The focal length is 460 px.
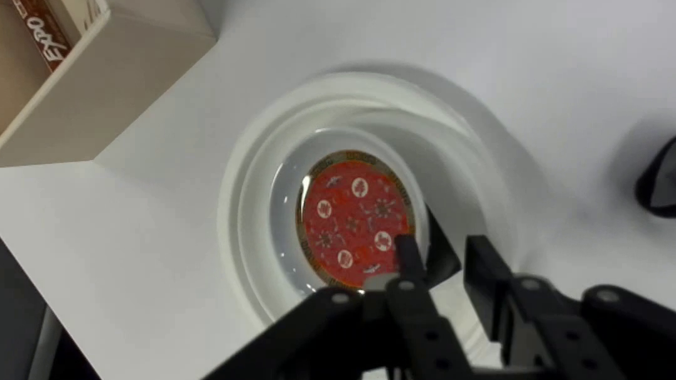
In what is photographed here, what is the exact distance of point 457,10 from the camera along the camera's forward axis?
0.186 metres

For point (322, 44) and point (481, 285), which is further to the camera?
point (322, 44)

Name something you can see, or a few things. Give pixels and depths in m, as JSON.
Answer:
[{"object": "white round plate", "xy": [231, 179], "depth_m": 0.235}, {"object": "pale wooden box", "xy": [149, 77], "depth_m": 0.248}, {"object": "small dish", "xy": [349, 210], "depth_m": 0.206}, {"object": "brown marker", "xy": [42, 27], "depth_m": 0.282}]

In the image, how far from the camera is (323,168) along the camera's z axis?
8.38 inches

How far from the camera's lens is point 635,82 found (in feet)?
0.524

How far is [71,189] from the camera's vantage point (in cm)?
32.4

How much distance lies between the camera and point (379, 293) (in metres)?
0.131

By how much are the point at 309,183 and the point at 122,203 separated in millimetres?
151

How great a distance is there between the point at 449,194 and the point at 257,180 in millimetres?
100

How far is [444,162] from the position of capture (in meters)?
0.184

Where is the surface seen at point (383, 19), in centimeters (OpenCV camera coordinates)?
(2.0, -7.4, 20.1)

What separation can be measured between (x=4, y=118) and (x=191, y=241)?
0.123 m

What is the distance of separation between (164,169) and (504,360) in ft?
0.722

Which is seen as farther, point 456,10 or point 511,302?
point 456,10

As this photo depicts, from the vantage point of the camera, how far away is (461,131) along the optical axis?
17.8 cm

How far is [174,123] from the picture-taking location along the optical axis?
26.9 centimetres

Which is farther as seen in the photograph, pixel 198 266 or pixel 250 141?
pixel 198 266

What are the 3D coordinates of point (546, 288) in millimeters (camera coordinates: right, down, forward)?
(57, 27, 123)
